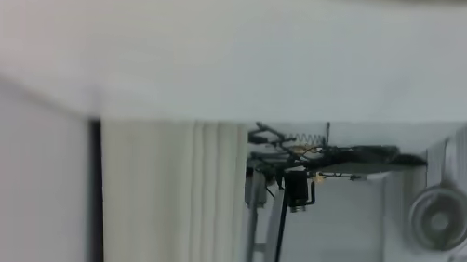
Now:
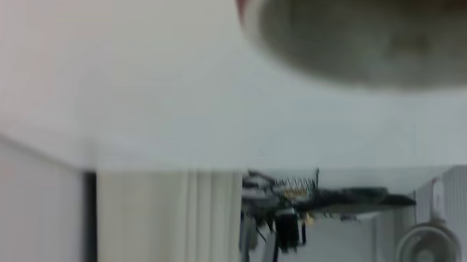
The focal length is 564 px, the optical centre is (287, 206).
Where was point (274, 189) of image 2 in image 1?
[284, 145]
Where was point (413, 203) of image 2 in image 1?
[425, 164]
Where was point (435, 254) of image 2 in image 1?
[448, 218]
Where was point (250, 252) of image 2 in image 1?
[258, 209]
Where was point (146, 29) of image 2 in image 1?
out of view
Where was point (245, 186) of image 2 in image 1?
[254, 140]
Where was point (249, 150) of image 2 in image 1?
[257, 99]
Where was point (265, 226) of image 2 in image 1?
[274, 183]
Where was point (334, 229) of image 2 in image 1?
[343, 189]
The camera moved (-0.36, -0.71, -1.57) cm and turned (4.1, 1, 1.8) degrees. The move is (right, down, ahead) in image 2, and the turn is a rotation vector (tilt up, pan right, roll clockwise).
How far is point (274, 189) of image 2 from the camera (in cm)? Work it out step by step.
Match in image 1: (284, 145)
Lens distortion: small
With the camera's turn undone = (284, 145) rotated by (-4.1, -1, -1.8) degrees = (273, 186)
Parallax in y = 186 - 189 = -3 px, too small to triangulate
Depth by eye ~ 151.5 cm
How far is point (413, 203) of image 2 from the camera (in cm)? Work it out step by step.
Match in image 1: (425, 164)
Lens distortion: small
With the camera's turn undone = (425, 164) rotated by (-4.1, -1, -1.8) degrees = (413, 200)
Parallax in y = 200 - 203 = -3 px, too small to triangulate
Depth by eye ~ 168.7 cm
